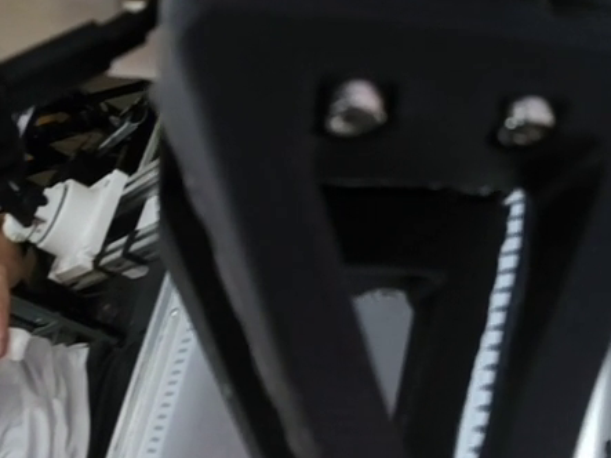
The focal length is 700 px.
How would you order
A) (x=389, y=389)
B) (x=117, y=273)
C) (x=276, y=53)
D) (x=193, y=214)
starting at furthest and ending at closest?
(x=117, y=273), (x=389, y=389), (x=193, y=214), (x=276, y=53)

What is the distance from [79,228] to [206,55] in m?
0.903

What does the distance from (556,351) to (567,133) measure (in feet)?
0.086

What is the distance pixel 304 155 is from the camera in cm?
7.5

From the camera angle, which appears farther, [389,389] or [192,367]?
[192,367]

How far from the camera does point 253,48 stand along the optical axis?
0.072 m

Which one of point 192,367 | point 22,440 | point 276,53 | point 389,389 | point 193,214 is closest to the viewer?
point 276,53

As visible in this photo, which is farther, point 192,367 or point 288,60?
point 192,367

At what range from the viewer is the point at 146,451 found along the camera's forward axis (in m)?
0.621

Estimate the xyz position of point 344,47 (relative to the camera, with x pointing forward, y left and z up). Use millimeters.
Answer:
(74, -4, 19)

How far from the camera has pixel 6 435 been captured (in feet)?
2.745

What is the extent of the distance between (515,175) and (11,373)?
0.907 m

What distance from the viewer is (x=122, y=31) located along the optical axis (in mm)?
109

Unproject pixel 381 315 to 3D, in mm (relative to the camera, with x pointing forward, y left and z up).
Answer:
(445, -48, -55)

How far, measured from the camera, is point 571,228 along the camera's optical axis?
0.085 m

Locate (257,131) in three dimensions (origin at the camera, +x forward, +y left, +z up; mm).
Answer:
(74, 5, 10)

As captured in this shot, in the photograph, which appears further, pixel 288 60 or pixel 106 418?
pixel 106 418

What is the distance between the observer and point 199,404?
58.1cm

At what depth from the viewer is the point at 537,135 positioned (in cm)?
8.2

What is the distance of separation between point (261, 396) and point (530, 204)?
54mm

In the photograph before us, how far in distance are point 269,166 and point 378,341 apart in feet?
1.220

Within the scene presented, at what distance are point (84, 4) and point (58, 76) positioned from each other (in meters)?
0.014

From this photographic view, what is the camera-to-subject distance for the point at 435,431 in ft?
0.396
